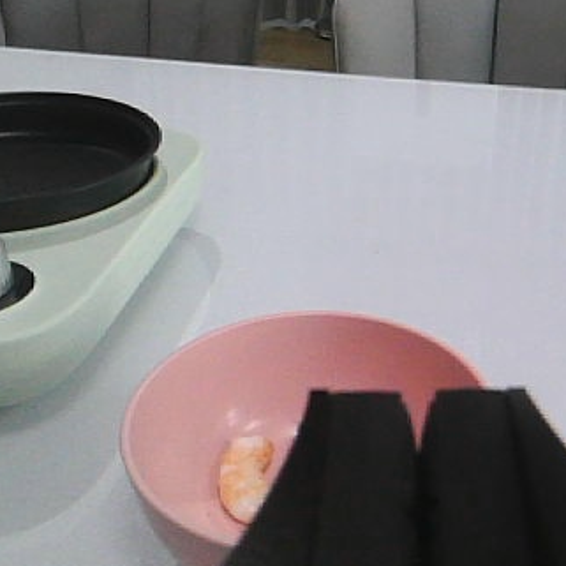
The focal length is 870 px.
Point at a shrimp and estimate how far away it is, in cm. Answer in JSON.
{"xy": [245, 475], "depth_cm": 34.6}
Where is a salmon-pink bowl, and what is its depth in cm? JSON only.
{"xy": [198, 408], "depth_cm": 34.7}
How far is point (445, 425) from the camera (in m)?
0.11
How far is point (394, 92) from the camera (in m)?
0.90
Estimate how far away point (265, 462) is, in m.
0.35
